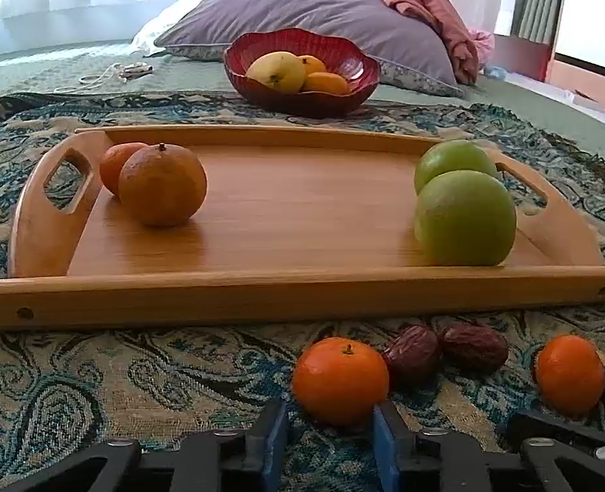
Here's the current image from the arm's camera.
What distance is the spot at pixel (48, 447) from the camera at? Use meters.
0.143 m
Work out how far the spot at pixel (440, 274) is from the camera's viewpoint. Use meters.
0.227 m
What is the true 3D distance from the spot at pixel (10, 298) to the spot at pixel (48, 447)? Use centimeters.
7.4 cm
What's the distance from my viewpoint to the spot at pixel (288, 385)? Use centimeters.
18.3 cm
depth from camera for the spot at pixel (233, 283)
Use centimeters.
20.6 cm
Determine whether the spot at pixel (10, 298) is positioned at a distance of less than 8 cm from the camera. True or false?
False
